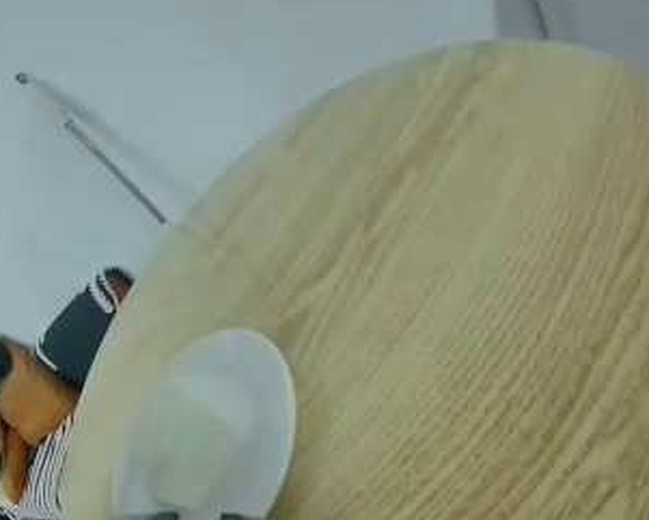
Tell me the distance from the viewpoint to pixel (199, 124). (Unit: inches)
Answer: Pixel (199, 124) sits about 30.2 inches away.
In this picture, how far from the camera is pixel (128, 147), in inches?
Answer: Maybe 29.5 inches.
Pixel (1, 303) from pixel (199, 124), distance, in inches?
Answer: Close to 41.0 inches.
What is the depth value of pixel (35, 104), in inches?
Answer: I'd say 24.3 inches.
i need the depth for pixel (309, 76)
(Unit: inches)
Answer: Estimated at 29.8 inches.
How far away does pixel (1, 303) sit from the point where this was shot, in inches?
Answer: 33.9 inches, roughly.
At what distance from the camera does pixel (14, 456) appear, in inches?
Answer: Somewhere near 29.5 inches.
